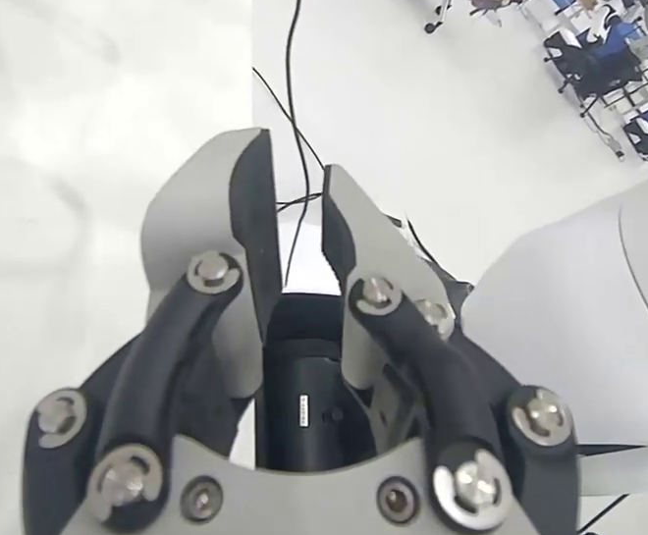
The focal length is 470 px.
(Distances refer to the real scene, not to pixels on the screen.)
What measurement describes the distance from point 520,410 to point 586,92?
5.309 m

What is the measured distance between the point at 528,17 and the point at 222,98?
5.006 metres

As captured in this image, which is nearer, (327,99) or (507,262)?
(507,262)

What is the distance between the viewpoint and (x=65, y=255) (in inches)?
8.49

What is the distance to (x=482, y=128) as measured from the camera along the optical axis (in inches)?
107.64

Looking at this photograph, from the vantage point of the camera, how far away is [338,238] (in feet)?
0.346

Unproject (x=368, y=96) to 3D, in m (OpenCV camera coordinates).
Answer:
(0.211, -0.773, 2.055)

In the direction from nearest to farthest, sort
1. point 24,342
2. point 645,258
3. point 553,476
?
point 553,476
point 24,342
point 645,258

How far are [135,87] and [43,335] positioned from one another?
161 millimetres

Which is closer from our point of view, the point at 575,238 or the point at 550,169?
the point at 575,238

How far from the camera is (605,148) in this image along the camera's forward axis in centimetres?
428.6

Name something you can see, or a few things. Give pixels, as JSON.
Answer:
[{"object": "black zip tie", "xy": [292, 32]}]

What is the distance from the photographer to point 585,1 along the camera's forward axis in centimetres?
415.5

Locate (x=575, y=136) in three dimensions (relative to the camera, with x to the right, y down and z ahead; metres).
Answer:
(2.145, -1.095, 3.918)

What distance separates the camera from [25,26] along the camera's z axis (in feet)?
0.769

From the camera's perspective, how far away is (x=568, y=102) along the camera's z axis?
13.910 feet

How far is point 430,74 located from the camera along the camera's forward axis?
2555mm

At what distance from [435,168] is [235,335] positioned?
224.2cm
